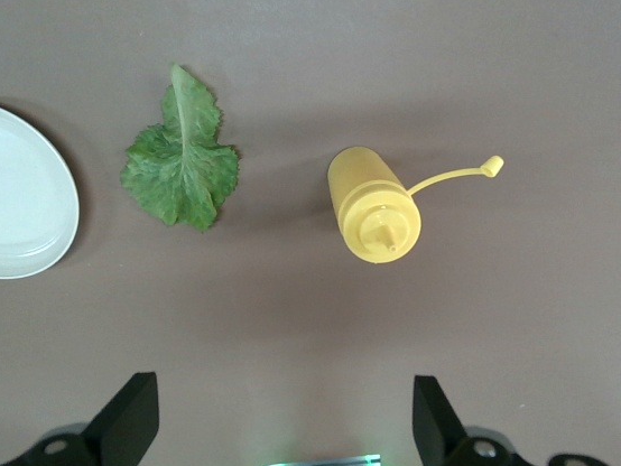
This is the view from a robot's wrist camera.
### Tell me how far into the scene the bottle at (377, 210) sits, measured from the camera.
around 32.5 cm

### Give me the range from the camera to the point at (218, 53).
around 43.6 cm

### Say the depth of the point at (265, 156).
around 47.7 cm

### Estimate how far from the lens the point at (501, 364) is.
around 59.5 cm

### Find which of the point at (25, 198) and the point at (312, 409) lies farther from the camera.
the point at (312, 409)

### Depth reading at the point at (219, 279)?
around 53.3 cm

### the depth at the point at (48, 392)?
around 59.2 cm

